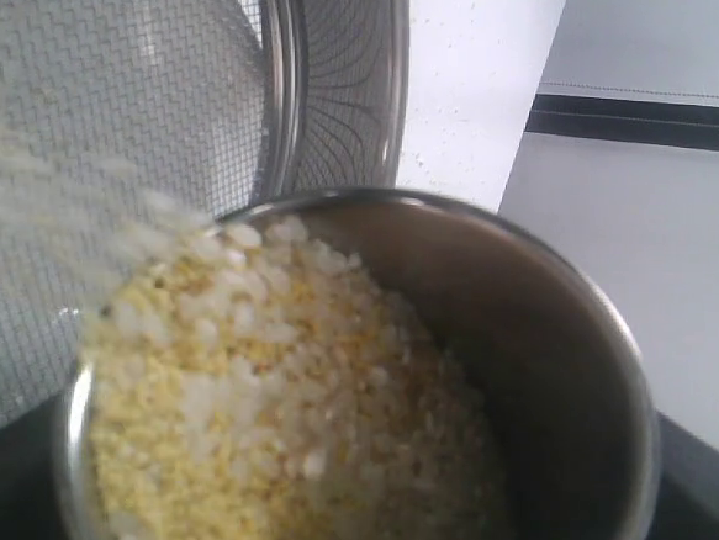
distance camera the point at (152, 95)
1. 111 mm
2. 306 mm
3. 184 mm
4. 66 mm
3

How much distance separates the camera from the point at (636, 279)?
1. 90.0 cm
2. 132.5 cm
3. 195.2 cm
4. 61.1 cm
1

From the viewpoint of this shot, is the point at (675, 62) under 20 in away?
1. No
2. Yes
1

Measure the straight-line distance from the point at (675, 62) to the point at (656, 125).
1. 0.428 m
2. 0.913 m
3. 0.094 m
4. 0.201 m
3

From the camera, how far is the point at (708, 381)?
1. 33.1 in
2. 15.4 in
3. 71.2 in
1

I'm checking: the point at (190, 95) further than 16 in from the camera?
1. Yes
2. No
2

